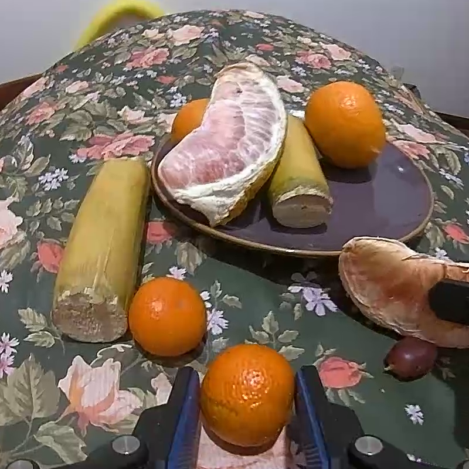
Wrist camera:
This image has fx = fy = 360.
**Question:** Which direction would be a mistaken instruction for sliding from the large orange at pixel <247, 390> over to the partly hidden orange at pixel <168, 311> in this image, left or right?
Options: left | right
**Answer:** right

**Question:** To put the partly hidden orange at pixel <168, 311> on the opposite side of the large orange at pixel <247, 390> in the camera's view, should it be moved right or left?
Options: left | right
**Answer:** right

